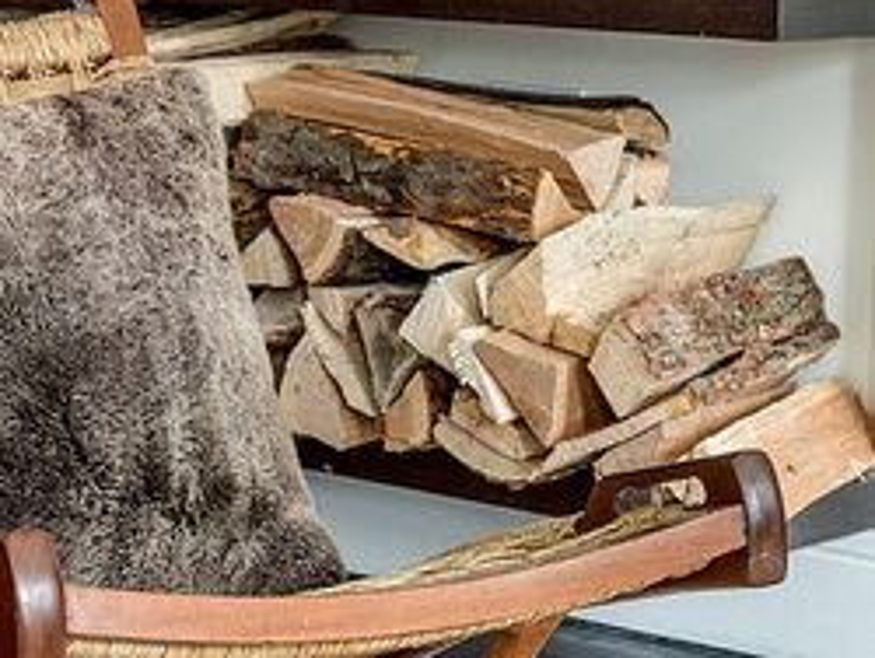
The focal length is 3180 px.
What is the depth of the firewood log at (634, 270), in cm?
322.9
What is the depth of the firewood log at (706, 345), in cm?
317.6
